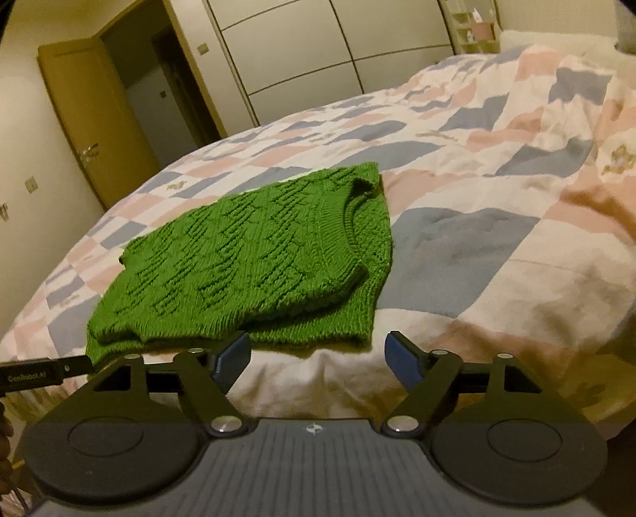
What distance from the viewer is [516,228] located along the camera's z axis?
0.693 ft

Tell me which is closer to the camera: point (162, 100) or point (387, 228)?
point (387, 228)

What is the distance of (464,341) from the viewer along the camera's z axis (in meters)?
0.18

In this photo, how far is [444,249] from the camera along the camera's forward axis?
0.23m

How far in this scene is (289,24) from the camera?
167.2 cm

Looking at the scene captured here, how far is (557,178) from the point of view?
9.50 inches

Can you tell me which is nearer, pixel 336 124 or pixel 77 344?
pixel 77 344

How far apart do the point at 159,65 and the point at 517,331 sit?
4.20 m

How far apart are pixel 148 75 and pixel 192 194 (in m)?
3.54

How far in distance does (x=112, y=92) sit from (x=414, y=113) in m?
2.65

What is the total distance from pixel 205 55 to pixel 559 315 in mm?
2658

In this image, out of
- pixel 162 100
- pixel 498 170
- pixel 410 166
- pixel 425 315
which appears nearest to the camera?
pixel 425 315

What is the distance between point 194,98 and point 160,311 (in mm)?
3918

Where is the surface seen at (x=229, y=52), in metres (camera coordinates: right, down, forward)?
(-0.695, -1.730, 1.819)

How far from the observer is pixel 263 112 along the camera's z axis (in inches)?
84.47

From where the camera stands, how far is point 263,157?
2.387 feet

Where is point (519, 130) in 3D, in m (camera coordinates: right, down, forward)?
(0.348, -0.239, 0.379)

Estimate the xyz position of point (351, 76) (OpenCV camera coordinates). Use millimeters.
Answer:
(270, -1497, 1933)

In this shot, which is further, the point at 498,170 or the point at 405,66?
the point at 405,66

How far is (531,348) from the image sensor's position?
0.517ft

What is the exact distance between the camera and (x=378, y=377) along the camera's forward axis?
0.614ft

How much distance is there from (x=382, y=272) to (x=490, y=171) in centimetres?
25.1

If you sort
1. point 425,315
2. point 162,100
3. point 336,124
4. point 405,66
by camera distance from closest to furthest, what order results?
point 425,315
point 336,124
point 405,66
point 162,100
